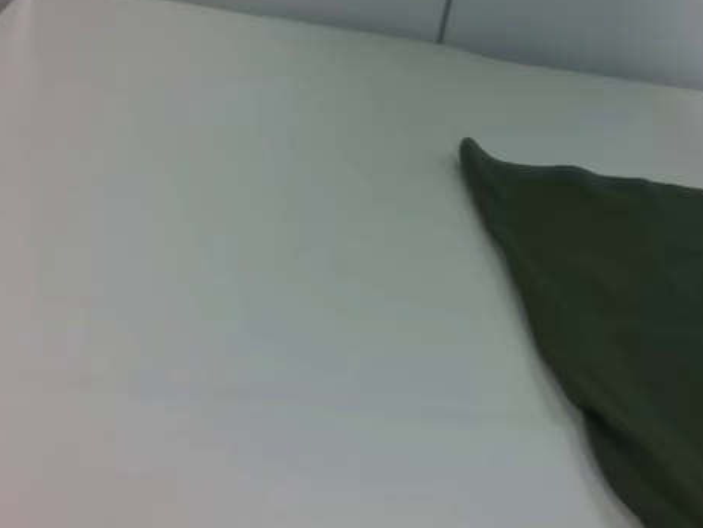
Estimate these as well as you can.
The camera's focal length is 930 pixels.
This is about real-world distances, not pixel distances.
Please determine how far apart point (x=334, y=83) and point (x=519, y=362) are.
0.381 m
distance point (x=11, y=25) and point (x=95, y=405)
0.465 m
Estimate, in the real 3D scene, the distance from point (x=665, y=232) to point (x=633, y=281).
0.082 m
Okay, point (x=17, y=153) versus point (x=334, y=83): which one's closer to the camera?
point (x=17, y=153)
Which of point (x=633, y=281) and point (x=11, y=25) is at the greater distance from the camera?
point (x=11, y=25)
